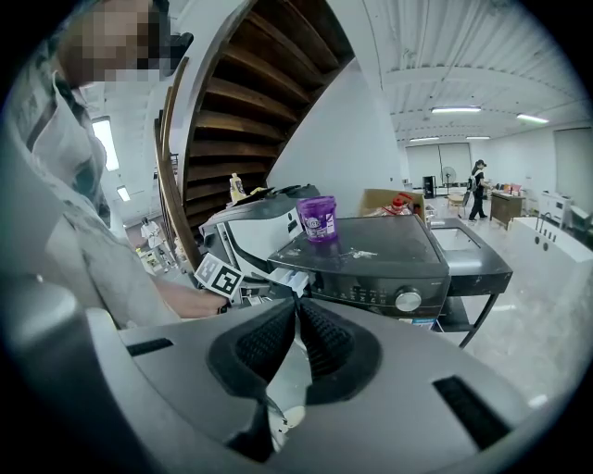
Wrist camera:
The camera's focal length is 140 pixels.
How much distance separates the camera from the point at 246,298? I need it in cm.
Maybe 33.1 cm.
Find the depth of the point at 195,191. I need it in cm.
It's 142.6 cm away.
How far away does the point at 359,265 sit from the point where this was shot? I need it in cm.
Approximately 38.0 cm.
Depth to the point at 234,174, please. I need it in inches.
The camera is 38.7 in from the point at 234,174.
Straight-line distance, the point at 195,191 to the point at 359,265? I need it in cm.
I get 185.8 cm.
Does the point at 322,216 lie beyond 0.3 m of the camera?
Yes.
